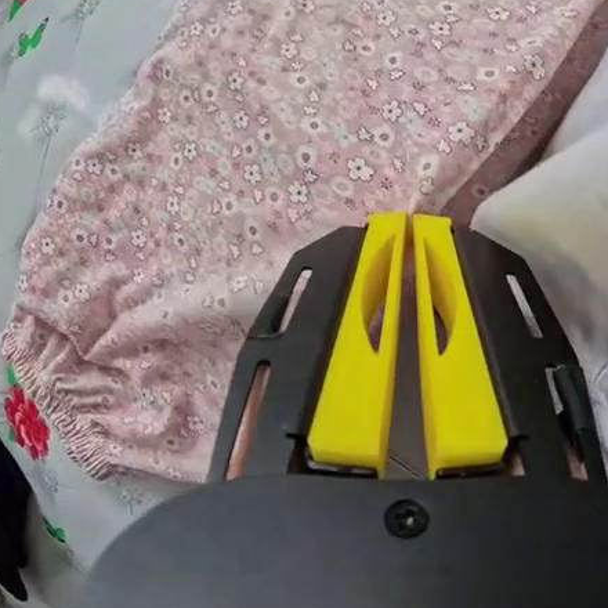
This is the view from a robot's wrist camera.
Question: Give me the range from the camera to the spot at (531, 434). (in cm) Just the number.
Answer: 6.1

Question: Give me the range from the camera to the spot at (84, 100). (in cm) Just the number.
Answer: 27.7

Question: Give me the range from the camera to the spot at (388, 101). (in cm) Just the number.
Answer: 20.2

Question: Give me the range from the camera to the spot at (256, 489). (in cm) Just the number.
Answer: 6.0

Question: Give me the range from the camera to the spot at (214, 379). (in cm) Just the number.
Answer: 25.2

